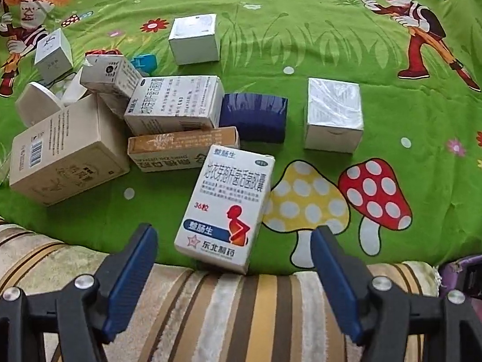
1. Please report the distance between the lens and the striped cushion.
9.6 centimetres
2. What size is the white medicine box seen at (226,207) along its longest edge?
6.8 centimetres
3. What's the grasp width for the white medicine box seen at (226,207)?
4.2 centimetres
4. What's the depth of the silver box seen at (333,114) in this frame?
17.7 centimetres
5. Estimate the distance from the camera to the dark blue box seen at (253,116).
19.6 centimetres
